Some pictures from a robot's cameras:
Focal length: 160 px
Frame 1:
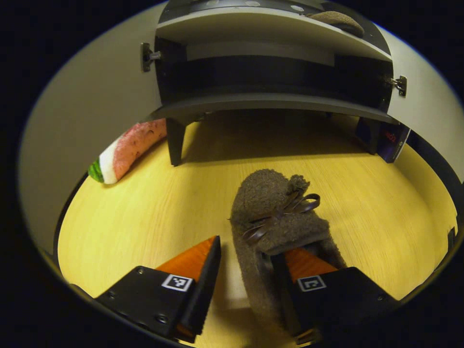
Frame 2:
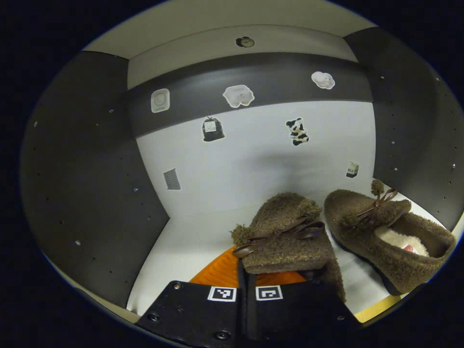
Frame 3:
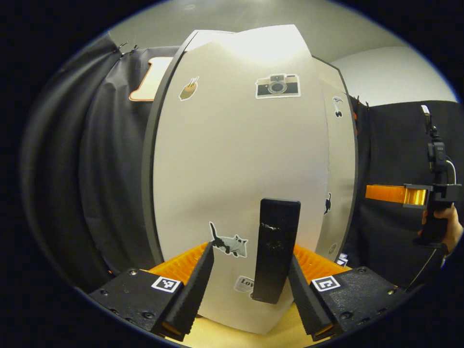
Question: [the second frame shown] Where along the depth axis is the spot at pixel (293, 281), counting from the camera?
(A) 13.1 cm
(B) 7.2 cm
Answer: (B) 7.2 cm

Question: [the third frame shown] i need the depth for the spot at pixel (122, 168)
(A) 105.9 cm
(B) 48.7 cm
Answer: (B) 48.7 cm

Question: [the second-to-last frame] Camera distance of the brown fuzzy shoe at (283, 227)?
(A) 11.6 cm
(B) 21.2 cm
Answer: (A) 11.6 cm

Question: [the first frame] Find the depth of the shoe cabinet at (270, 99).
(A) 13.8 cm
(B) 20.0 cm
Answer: (B) 20.0 cm

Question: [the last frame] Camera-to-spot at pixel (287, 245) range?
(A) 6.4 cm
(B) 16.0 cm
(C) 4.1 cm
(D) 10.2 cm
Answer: (D) 10.2 cm

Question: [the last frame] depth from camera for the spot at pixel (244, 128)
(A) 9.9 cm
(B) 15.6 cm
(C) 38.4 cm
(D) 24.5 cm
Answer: (B) 15.6 cm

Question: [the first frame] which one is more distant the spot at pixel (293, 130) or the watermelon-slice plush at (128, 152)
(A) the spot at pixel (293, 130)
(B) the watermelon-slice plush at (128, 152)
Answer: (A) the spot at pixel (293, 130)

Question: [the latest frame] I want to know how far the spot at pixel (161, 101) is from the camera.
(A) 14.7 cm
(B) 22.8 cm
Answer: (B) 22.8 cm

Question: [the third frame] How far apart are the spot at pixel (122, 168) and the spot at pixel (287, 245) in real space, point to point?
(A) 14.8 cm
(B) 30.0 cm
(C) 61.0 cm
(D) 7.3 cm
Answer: (C) 61.0 cm

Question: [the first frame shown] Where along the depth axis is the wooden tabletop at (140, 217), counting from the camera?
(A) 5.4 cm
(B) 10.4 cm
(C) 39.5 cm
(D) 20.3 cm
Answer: (D) 20.3 cm

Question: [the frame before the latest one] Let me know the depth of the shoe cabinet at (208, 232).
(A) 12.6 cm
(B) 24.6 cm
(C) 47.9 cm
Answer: (B) 24.6 cm

